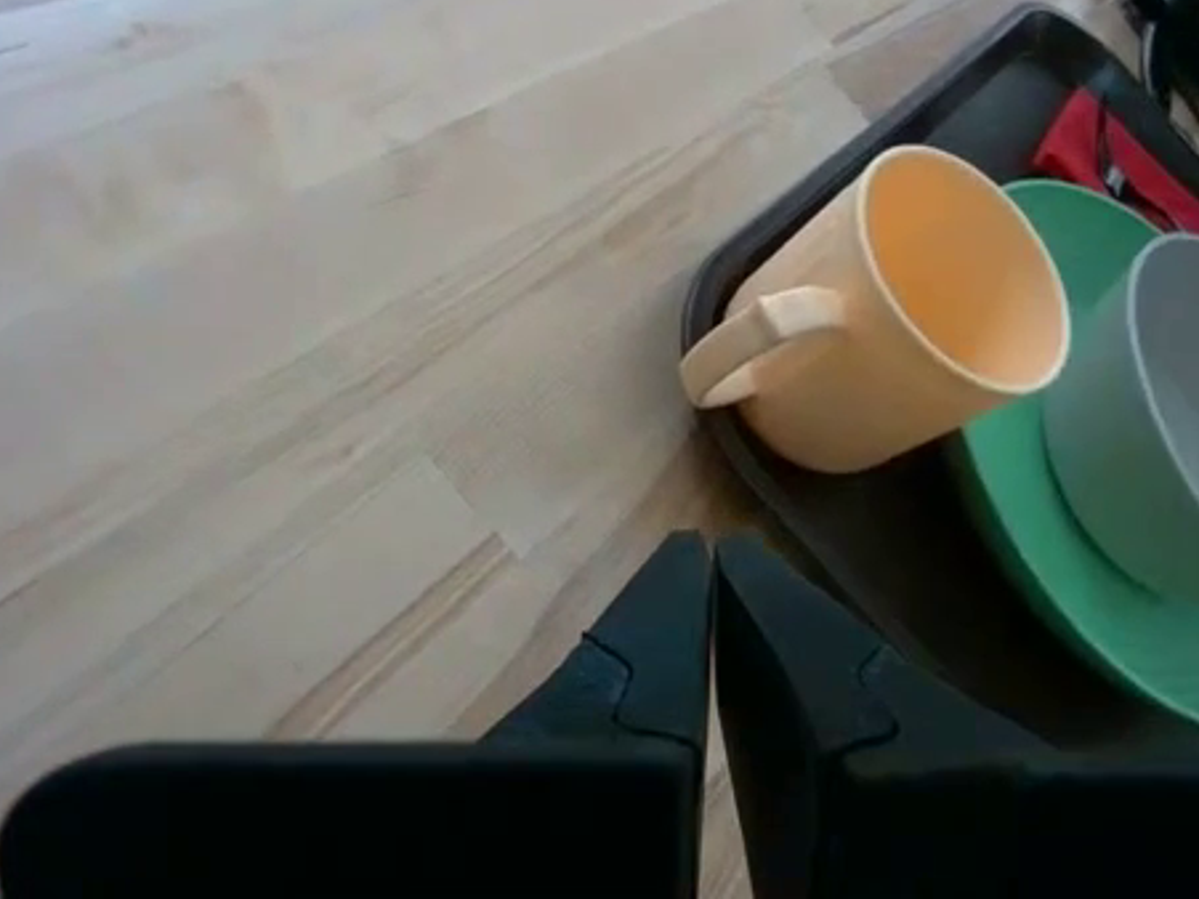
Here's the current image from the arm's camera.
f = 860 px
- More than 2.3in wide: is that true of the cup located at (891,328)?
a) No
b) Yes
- b
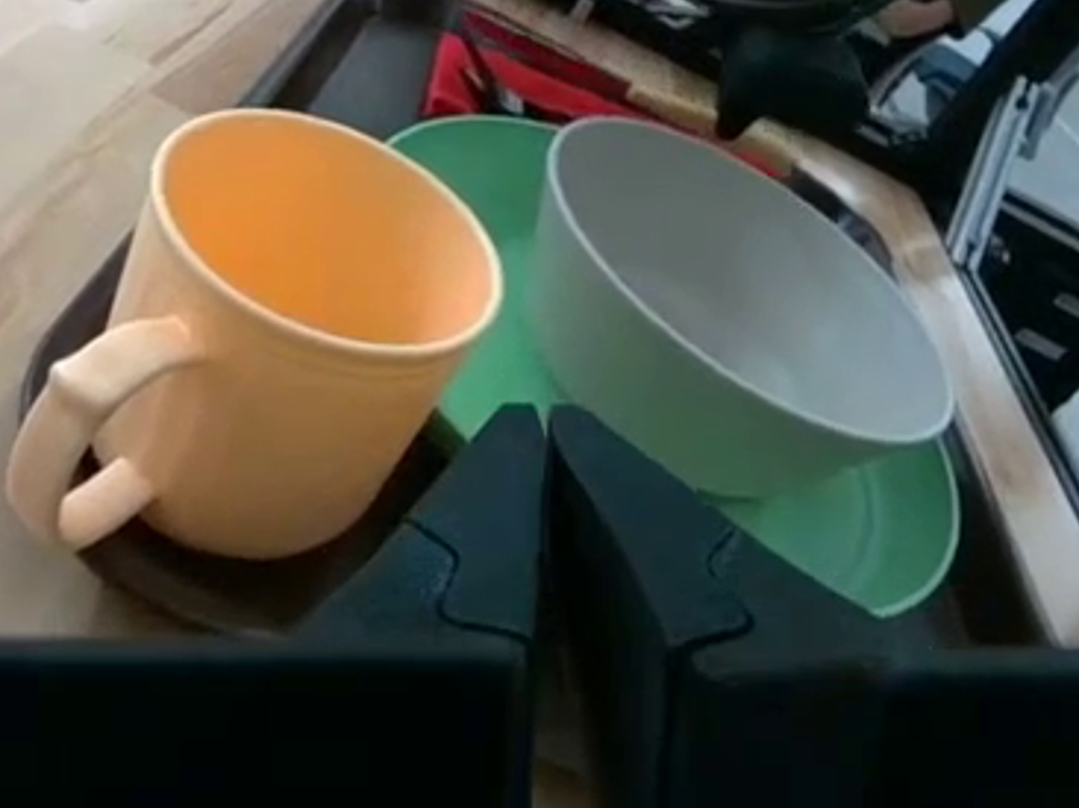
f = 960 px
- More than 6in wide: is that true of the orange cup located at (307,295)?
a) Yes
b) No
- b
